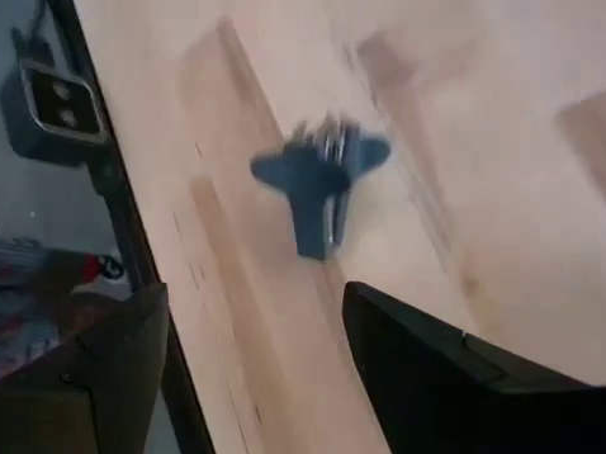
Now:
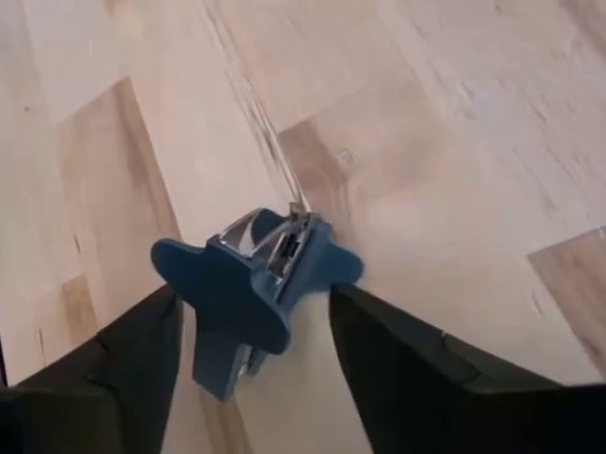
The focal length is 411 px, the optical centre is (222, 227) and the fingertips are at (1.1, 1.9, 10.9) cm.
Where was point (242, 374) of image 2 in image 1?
[331, 242]
